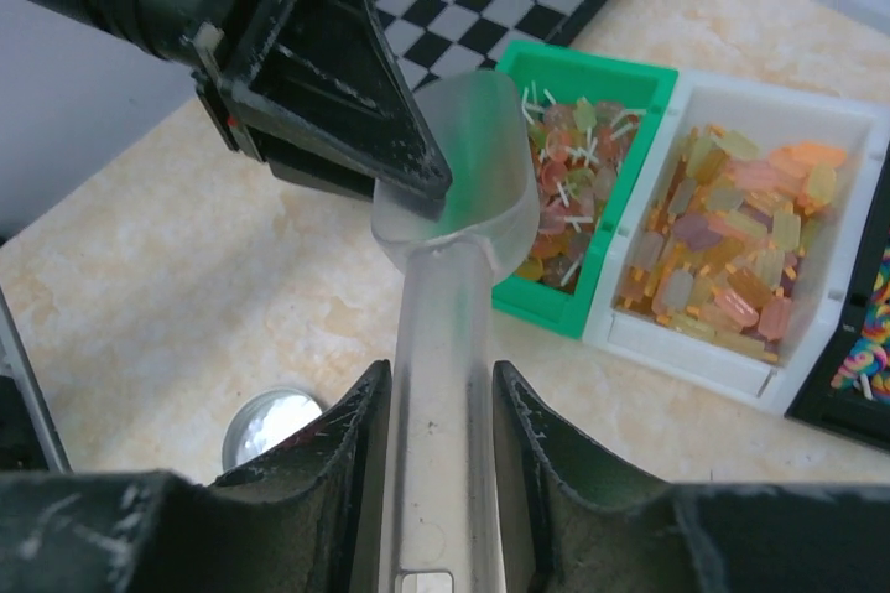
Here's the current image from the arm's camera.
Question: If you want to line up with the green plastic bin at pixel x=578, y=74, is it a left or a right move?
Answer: Right for the green plastic bin at pixel x=578, y=74.

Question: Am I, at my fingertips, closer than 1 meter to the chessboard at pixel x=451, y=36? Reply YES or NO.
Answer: YES

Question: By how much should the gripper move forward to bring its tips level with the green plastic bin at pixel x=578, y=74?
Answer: 0.281 meters.

